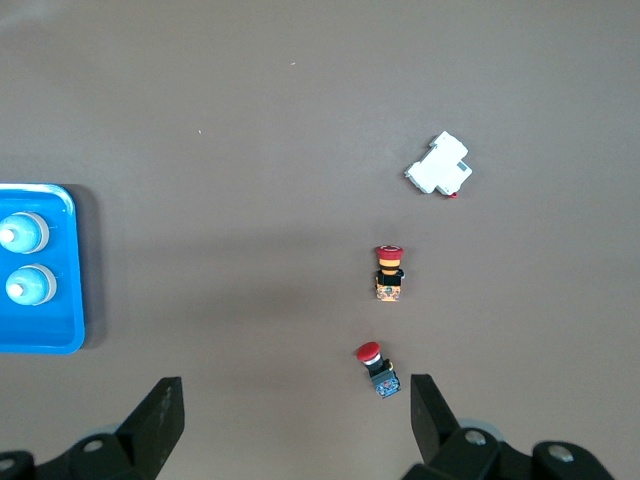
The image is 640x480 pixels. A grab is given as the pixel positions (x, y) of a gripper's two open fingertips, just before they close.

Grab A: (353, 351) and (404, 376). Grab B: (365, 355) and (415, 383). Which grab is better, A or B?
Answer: A

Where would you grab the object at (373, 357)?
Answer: [[363, 375], [397, 358]]

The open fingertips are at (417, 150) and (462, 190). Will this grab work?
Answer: Yes

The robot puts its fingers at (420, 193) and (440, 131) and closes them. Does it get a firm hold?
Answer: Yes

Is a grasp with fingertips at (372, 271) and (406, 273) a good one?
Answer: Yes

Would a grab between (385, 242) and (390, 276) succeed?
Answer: No

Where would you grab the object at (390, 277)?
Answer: [[370, 272], [408, 273]]

